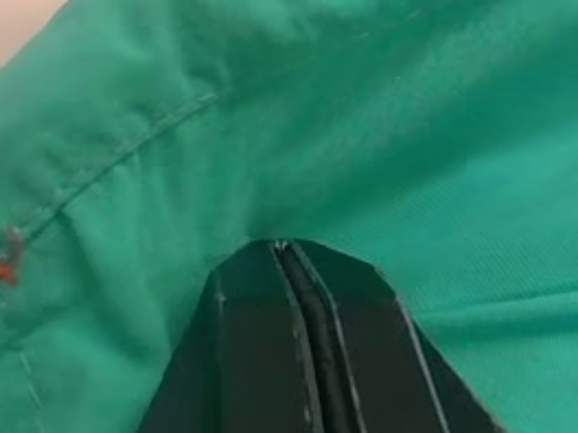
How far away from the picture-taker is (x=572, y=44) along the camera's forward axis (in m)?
0.097

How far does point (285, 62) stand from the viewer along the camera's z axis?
85 millimetres

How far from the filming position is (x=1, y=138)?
0.078 m

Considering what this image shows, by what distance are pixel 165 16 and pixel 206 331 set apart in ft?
0.100

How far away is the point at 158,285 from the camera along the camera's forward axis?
8.3 cm

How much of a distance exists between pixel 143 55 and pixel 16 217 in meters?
0.019

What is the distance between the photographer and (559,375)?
0.314 ft

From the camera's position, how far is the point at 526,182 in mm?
100

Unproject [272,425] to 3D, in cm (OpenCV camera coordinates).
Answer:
(-0.1, 1.5, 6.3)

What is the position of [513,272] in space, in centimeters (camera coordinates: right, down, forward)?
(2.4, 0.6, 9.7)

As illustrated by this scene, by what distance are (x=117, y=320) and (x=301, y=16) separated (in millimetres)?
34

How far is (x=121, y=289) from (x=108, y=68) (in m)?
0.021

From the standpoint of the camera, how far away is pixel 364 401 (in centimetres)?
6.5

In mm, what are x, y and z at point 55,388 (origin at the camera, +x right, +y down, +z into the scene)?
(-22, 16, 79)

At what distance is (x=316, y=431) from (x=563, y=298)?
4.4 cm

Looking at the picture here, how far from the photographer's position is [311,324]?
71 mm

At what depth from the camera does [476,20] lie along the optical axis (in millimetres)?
93
